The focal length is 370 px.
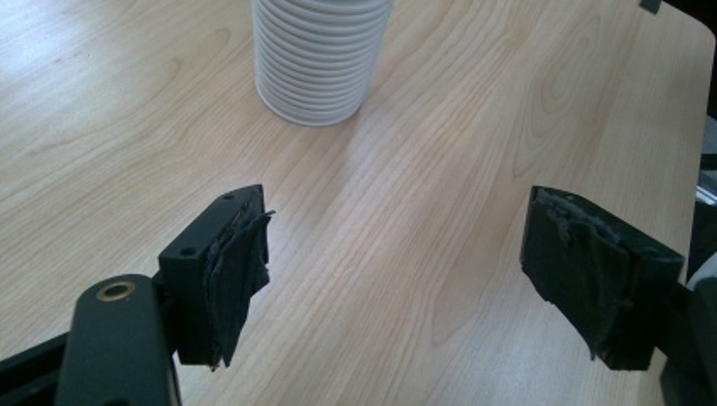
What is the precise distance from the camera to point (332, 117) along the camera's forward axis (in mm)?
230

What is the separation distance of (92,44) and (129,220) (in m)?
0.127

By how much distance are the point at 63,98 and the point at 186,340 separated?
20.4cm

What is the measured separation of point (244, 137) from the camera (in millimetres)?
218

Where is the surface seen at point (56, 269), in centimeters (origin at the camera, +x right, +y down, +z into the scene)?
(-13.7, 3.0, 16.5)

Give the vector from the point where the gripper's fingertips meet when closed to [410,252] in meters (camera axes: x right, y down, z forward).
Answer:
(0.019, 0.020, 0.091)

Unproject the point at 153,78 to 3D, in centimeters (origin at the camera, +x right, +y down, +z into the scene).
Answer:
(-12.6, -7.6, 22.3)

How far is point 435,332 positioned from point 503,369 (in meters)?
0.039

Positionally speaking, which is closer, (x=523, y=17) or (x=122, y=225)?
(x=122, y=225)

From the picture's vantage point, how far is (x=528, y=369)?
188 millimetres

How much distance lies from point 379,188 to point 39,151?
181mm

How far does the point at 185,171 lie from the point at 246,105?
0.189 ft

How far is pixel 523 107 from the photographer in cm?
28.0

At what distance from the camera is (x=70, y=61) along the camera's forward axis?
0.712 ft

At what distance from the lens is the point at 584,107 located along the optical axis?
295 millimetres

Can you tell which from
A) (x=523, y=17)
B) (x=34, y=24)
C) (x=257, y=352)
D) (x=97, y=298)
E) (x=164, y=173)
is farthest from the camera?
(x=523, y=17)

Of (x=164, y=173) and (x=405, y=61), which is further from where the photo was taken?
(x=405, y=61)

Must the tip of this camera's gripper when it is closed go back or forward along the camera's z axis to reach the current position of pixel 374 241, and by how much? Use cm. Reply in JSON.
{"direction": "forward", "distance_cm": 9.0}

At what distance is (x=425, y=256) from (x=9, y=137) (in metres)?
0.228

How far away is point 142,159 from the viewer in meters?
0.198

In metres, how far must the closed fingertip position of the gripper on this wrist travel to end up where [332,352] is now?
0.089

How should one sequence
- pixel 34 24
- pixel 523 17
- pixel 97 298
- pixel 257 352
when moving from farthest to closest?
pixel 523 17 → pixel 34 24 → pixel 257 352 → pixel 97 298

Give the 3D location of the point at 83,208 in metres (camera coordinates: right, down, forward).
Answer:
(-0.136, 0.003, 0.180)

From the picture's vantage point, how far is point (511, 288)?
20.8cm

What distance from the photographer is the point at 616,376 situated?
7.74 inches

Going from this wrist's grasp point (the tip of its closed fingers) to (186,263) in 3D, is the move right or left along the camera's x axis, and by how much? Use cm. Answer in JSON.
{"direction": "left", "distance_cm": 4.2}

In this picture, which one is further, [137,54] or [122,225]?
[137,54]
